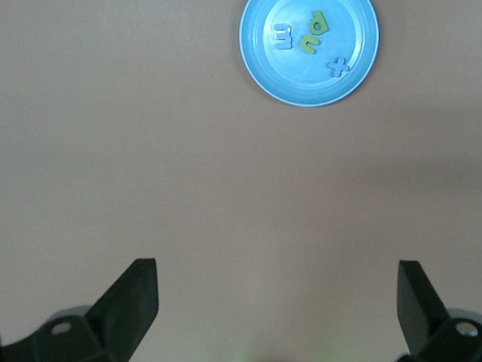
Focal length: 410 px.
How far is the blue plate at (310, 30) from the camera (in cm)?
58.7
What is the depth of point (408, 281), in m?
0.134
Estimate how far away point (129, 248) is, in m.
0.680
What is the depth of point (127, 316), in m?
0.126
